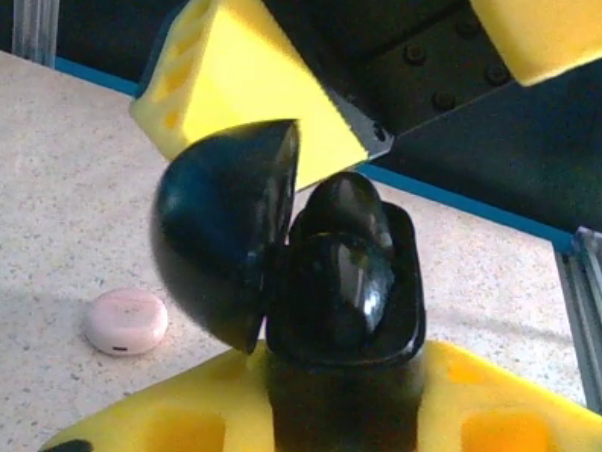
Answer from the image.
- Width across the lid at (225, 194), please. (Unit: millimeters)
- about 16 millimeters
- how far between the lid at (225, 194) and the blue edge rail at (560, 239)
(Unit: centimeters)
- about 69 centimeters
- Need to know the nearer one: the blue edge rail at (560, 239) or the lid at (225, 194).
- the lid
